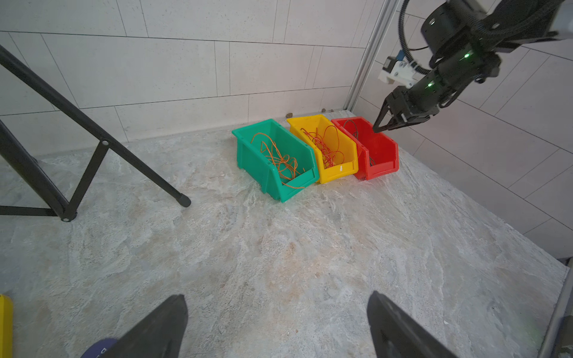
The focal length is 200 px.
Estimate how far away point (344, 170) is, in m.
0.476
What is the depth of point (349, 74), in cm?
74.1
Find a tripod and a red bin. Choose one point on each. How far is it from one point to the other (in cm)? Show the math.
Tripod: at (48, 191), depth: about 27.5 cm
Red bin: at (377, 148), depth: about 55.2 cm
Difference in the image plane: about 59.9 cm
Depth difference = 55.2 - 27.5 = 27.7 cm
Straight-line distance = sqrt(difference in the image plane^2 + depth difference^2) = sqrt(59.9^2 + 27.7^2) = 66.0 cm
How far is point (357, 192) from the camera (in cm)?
48.4
